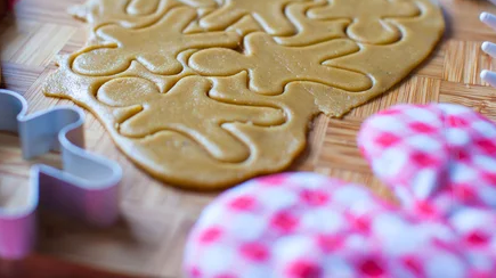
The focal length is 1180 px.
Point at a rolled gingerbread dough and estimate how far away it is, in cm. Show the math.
Position in the image: (236, 54)
Edges: (45, 88), (441, 23)
Size in the image = √((441 - 45)² + (88 - 23)²) = 401 px
True size ≈ 27.9 cm
Distance = focal length · true size / size in the image = 1180 · 27.9 / 401 = 82.1 cm
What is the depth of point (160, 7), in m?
0.870
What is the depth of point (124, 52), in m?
0.811
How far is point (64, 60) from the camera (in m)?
0.804
